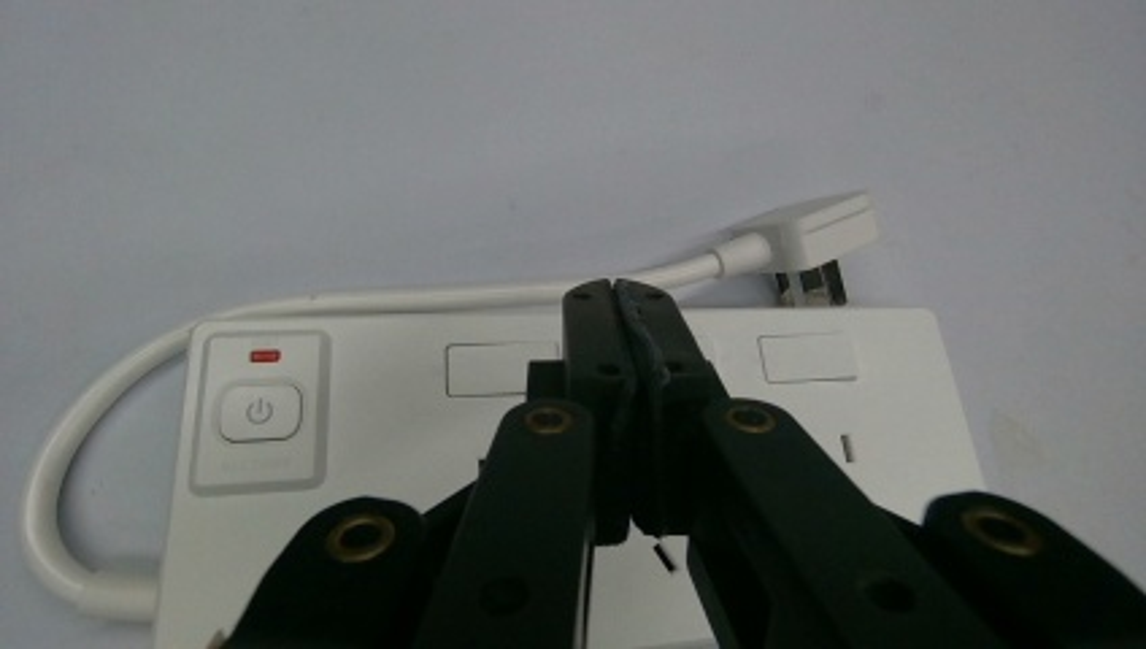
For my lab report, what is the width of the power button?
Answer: 13 mm
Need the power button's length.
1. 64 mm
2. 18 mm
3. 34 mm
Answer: 2
